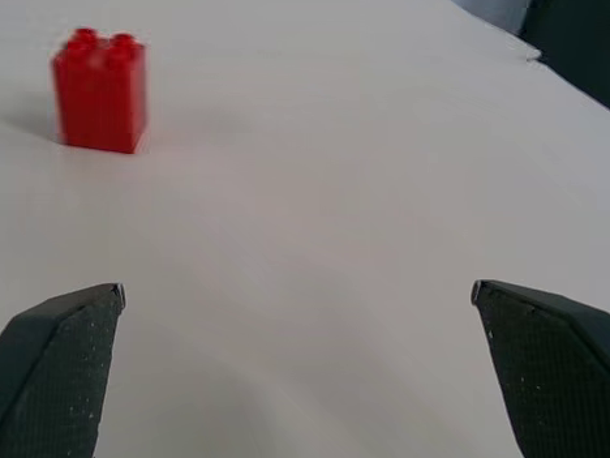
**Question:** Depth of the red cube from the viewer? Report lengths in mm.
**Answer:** 201 millimeters

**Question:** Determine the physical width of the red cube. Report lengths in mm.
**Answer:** 36 millimeters

